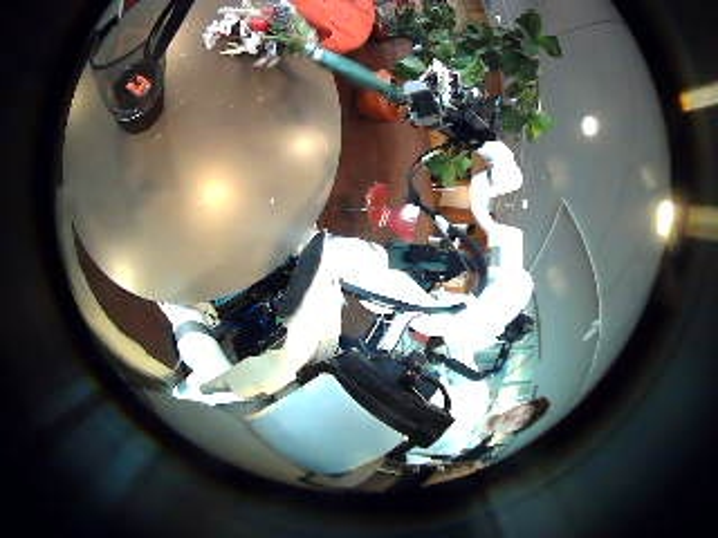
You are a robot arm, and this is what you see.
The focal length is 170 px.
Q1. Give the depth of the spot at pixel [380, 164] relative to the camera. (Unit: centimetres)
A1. 270.3

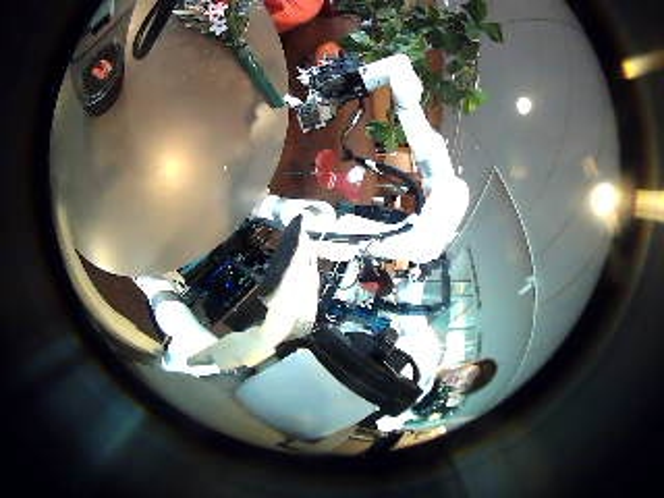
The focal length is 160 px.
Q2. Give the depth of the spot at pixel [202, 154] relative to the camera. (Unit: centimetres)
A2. 31.5

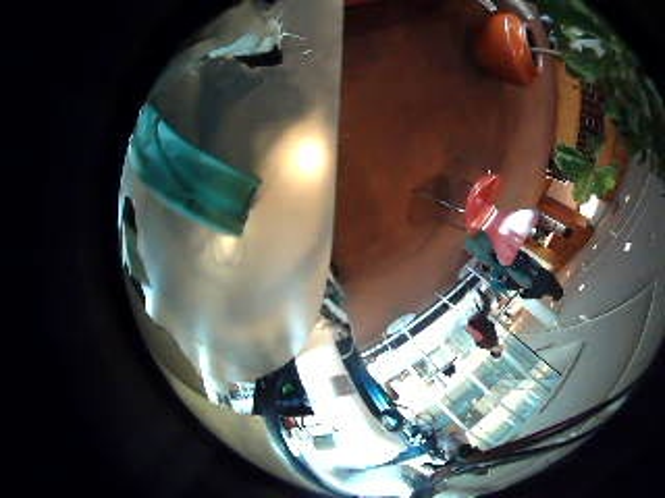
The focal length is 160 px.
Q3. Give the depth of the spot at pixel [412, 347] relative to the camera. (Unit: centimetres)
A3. 271.9

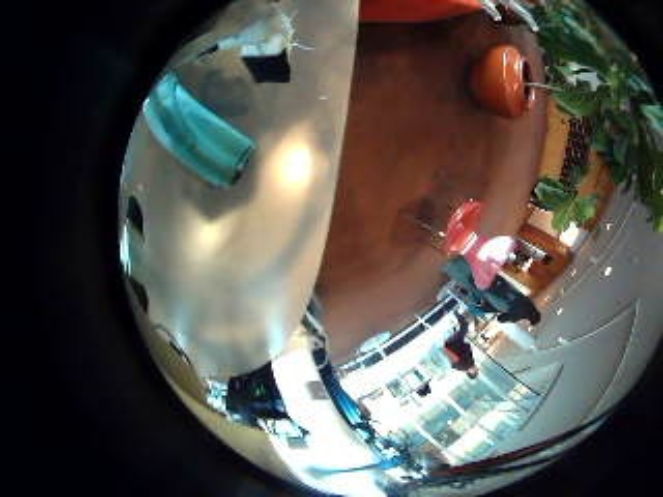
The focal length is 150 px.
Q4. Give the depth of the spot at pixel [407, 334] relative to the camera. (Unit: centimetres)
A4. 272.1

